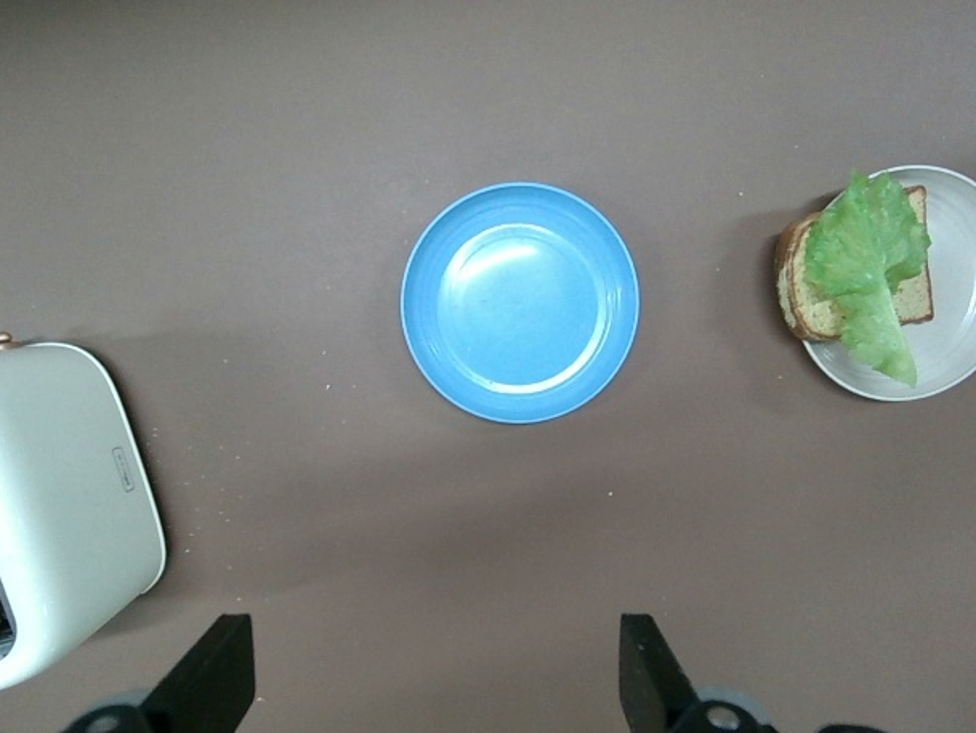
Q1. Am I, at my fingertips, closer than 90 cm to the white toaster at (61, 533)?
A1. yep

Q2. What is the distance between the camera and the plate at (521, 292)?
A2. approximately 52.8 cm

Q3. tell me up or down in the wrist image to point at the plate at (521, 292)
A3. up

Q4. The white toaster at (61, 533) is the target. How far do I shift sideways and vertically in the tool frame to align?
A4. 27.3 cm to the left and 5.6 cm down

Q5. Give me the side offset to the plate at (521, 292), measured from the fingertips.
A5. 4.7 cm to the right

